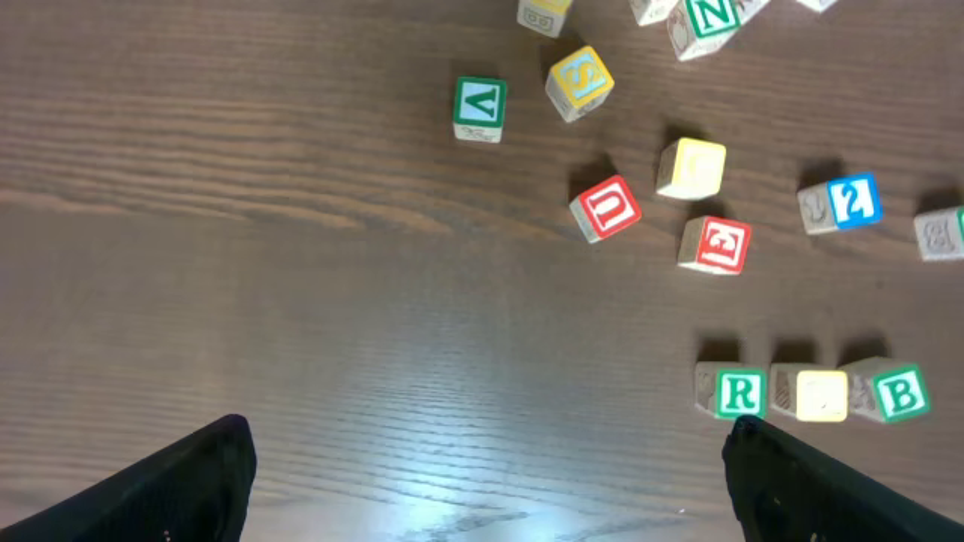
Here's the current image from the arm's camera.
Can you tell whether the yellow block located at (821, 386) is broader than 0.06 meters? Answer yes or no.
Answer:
no
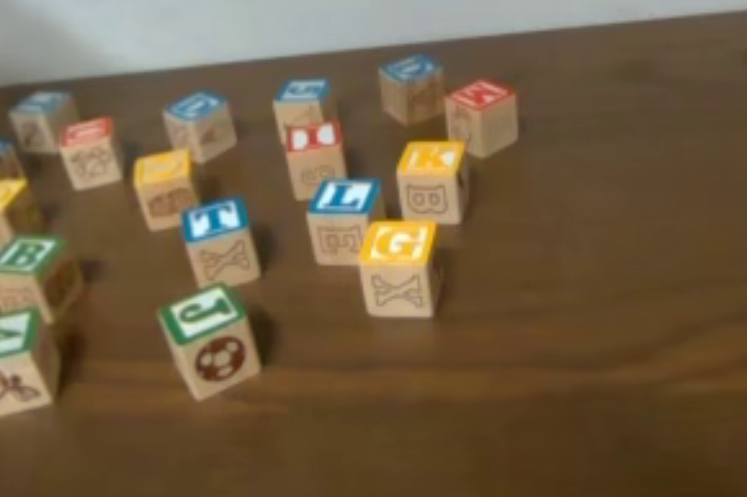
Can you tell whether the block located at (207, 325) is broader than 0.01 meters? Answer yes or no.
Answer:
yes
